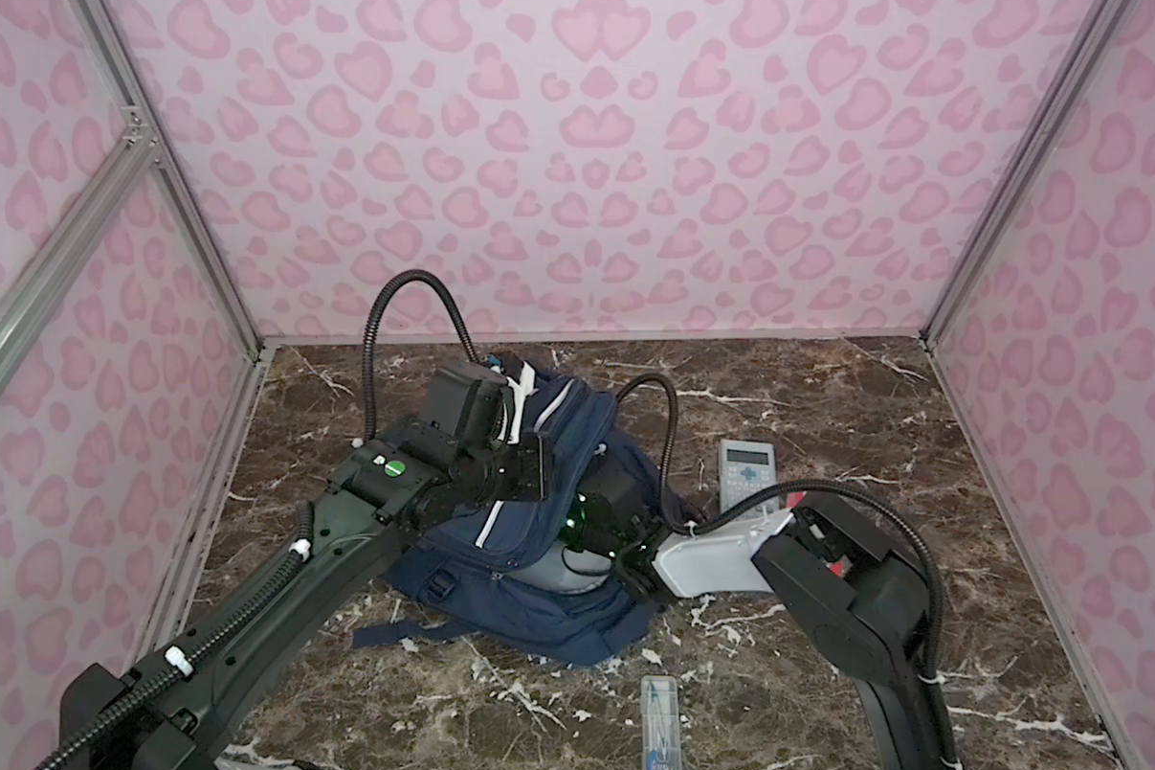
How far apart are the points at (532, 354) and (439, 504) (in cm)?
67.3
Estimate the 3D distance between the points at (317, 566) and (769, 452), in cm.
75.5
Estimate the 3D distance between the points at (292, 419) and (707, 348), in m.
0.692
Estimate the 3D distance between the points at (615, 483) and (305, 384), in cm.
64.6
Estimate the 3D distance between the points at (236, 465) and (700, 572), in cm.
73.5
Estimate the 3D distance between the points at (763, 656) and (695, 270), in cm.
60.1
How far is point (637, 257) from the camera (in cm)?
114.9
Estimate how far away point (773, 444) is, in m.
1.075
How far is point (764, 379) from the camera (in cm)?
117.2
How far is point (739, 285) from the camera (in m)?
1.193
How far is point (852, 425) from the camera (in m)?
1.111
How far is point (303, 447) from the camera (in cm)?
109.6
